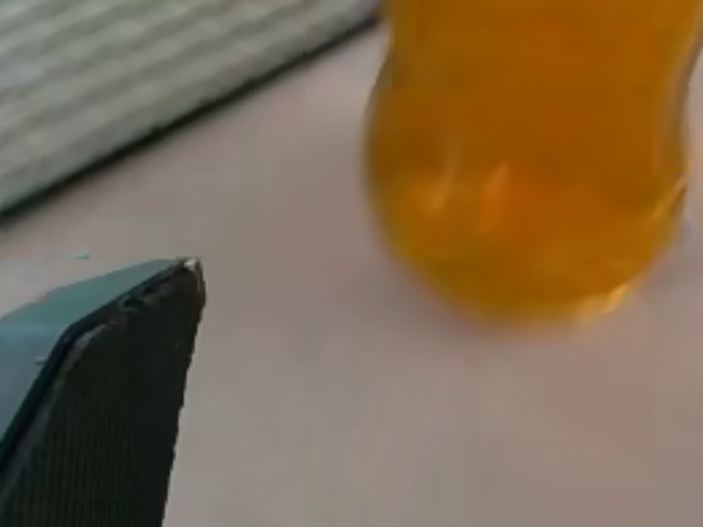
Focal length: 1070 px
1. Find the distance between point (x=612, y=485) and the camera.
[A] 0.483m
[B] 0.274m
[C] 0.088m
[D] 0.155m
[D] 0.155m
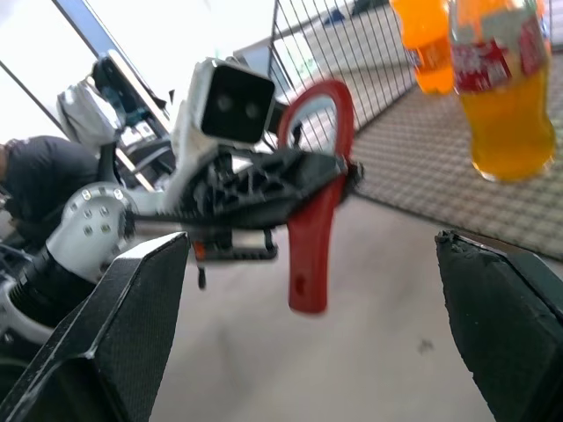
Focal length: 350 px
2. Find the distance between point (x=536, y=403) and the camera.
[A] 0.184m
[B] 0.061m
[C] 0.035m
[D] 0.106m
[B] 0.061m
